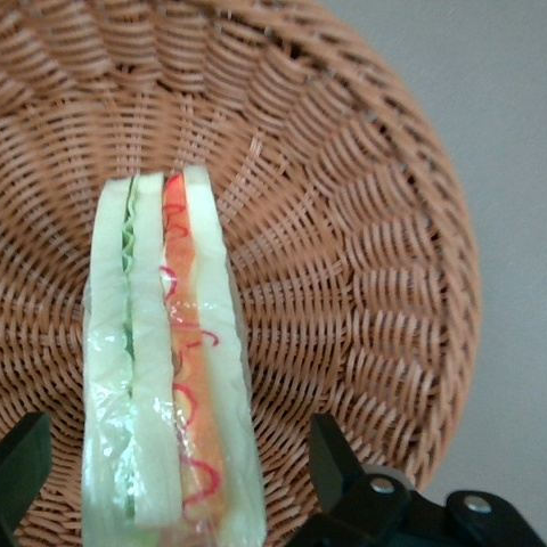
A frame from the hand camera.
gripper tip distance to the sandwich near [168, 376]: 1.5 inches
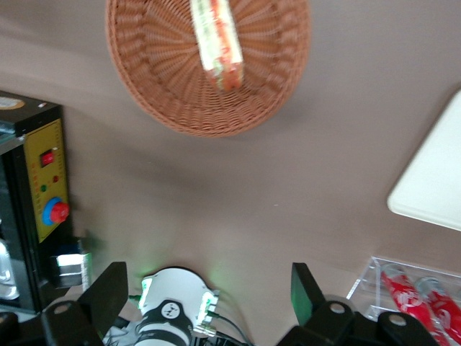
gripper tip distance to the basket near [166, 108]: 14.3 inches
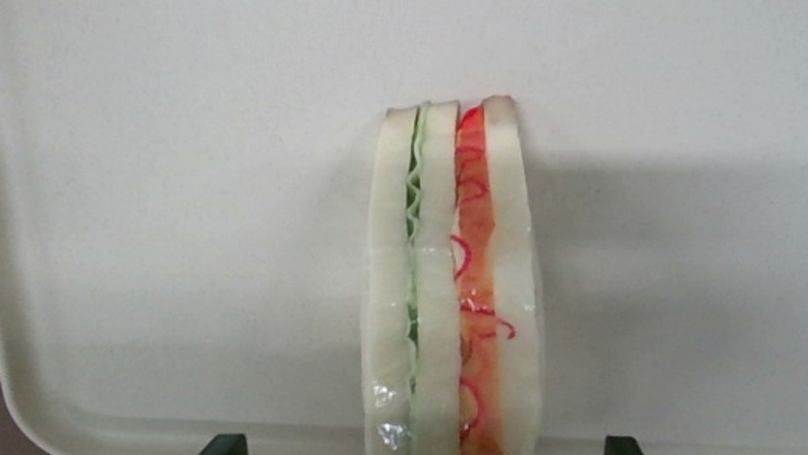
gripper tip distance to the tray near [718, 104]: 6.0 inches
